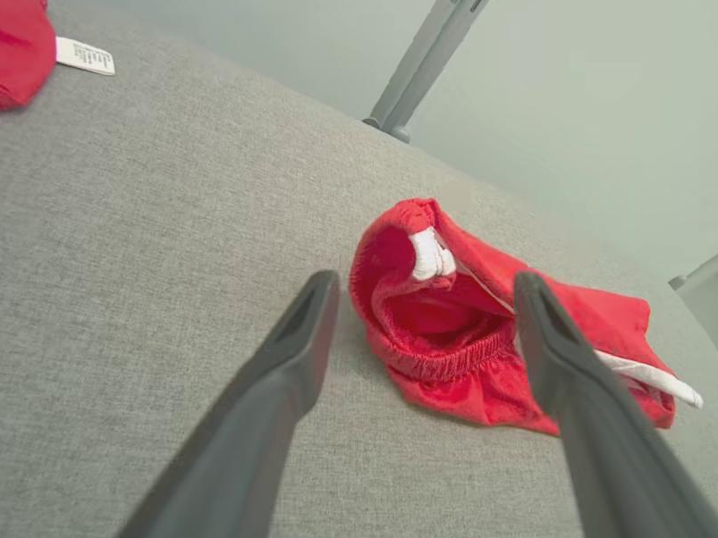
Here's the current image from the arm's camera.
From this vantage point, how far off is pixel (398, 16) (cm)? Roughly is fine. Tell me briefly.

In camera coordinates, pixel (398, 16) has a depth of 63 centimeters.

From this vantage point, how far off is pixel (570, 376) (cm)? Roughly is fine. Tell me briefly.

In camera coordinates, pixel (570, 376) has a depth of 8 centimeters.

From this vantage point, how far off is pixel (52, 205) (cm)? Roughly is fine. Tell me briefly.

In camera coordinates, pixel (52, 205) has a depth of 21 centimeters.

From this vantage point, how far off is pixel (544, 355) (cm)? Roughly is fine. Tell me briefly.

In camera coordinates, pixel (544, 355) has a depth of 8 centimeters.

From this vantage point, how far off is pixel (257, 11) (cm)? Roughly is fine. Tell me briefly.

In camera coordinates, pixel (257, 11) has a depth of 62 centimeters.

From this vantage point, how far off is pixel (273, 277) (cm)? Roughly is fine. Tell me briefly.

In camera coordinates, pixel (273, 277) has a depth of 24 centimeters.

